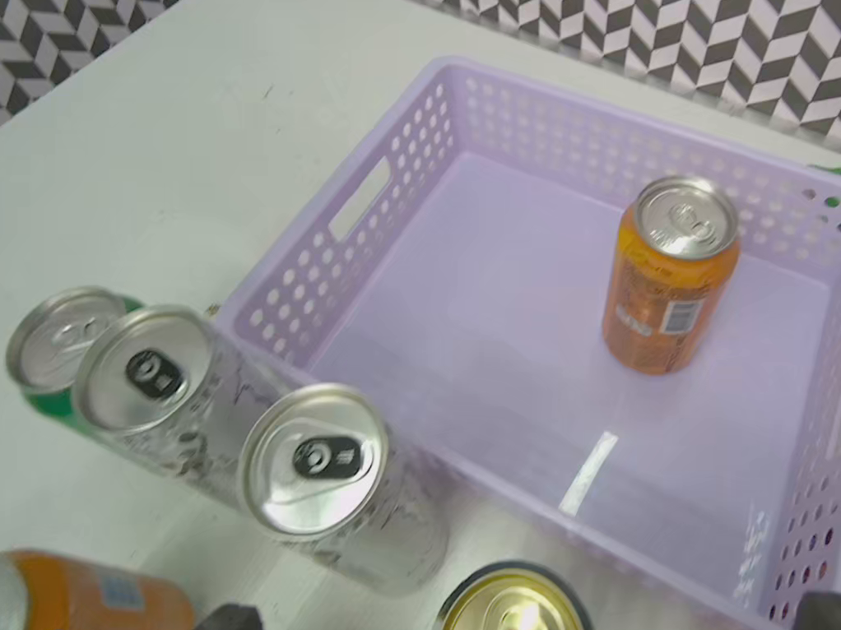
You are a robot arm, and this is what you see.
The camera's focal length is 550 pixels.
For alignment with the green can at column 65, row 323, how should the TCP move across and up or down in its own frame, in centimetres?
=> Left 20.9 centimetres, down 3.7 centimetres
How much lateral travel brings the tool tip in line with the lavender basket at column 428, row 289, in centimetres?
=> Left 5.3 centimetres
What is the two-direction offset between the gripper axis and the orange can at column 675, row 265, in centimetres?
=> Right 8.9 centimetres, down 2.1 centimetres
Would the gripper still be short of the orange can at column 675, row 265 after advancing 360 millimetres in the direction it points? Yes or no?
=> No
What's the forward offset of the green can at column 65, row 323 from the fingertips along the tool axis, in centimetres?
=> 16.7 centimetres
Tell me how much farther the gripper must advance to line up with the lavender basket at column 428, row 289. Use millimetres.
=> 307 millimetres
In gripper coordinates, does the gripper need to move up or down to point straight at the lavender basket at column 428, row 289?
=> Down
